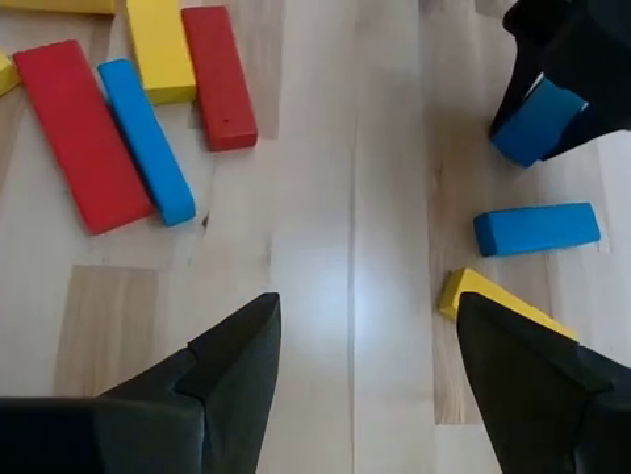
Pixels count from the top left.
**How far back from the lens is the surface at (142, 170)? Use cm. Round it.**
Approx. 19 centimetres

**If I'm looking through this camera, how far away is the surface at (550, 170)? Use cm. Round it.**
Approx. 27 centimetres

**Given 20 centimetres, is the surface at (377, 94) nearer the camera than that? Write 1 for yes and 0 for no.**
0

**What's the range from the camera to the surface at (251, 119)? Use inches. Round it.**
Approx. 8 inches

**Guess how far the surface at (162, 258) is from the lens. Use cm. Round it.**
Approx. 20 centimetres

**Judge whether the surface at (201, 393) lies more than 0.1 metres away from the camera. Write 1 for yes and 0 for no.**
0

